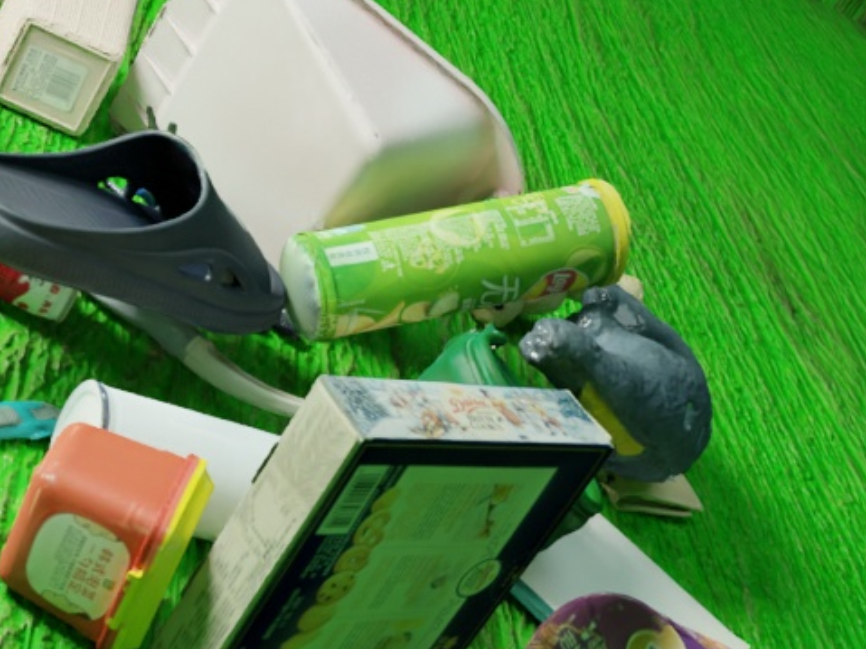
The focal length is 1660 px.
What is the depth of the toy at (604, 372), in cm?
113.0
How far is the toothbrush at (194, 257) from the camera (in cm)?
113.4
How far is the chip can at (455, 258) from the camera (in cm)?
105.7
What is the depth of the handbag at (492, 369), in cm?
99.5
